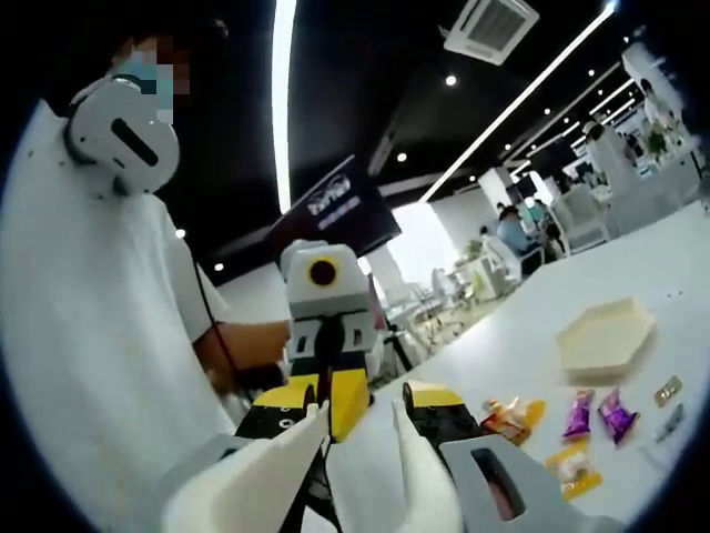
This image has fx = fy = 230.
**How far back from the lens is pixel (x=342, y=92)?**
~193.7 centimeters.

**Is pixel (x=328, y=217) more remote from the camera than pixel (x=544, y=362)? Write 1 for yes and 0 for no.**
1

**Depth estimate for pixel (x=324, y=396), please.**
~12.7 centimeters.

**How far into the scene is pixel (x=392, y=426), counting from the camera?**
~40.6 centimeters.

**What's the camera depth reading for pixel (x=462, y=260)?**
~423.4 centimeters.

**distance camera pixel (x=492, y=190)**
~519.4 centimeters.

